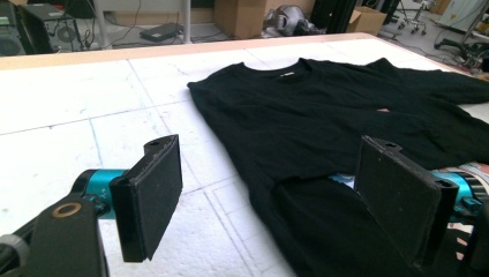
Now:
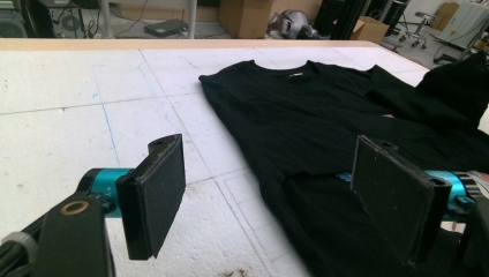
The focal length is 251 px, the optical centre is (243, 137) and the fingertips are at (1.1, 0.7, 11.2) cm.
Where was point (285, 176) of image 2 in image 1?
[274, 181]
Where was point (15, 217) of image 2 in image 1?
out of view
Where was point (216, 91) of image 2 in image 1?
[205, 97]
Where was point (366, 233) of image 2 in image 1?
[359, 237]
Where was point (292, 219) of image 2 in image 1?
[281, 227]
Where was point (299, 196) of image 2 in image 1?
[289, 203]
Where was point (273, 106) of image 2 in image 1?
[263, 109]
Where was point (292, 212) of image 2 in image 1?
[282, 220]
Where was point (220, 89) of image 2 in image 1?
[209, 95]
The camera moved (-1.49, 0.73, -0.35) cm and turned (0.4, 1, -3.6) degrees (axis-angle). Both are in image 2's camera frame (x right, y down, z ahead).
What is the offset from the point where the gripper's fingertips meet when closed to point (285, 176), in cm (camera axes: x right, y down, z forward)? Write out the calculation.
Same point in image 1: (274, 181)
Lens distortion: small
Without the rotation = (274, 181) rotated by (-0.4, -1, 3.6) degrees = (267, 184)
Parallax in x = 267 − 285 = -18 px
Pixels from centre = 267 − 243 = 24 px
Depth = (focal length × move right − pixels from centre × move ahead) ÷ parallax = (251 × (-1.49) − 24 × (-0.35)) ÷ (-18) = (-373.99 − (-8.4)) ÷ (-18) = -365.59 ÷ (-18) = 20.3 cm
Right of the camera = (x − centre x) × depth ÷ focal length = (285 − 243) × 20.3 ÷ 251 = 3.4 cm
Down from the camera = (y − centre y) × depth ÷ focal length = (176 − 137) × 20.3 ÷ 251 = 3.2 cm
Offset = (right, down, depth) − fingertips = (3.4, 3.2, 20.3) − (1.1, 0.7, 11.2) = (2.3, 2.5, 9.1) cm
Between the fingers? no
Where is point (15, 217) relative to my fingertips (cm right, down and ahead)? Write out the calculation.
Same point in image 1: out of view, so can't triangulate
Depth ≈ 15.0 cm
Right of the camera ≈ -13.8 cm
Down from the camera ≈ 4.8 cm
Offset = (right, down, depth) − fingertips = (-13.8, 4.8, 15.0) − (1.1, 0.7, 11.2) = (-14.9, 4.1, 3.8) cm
Between the fingers? no
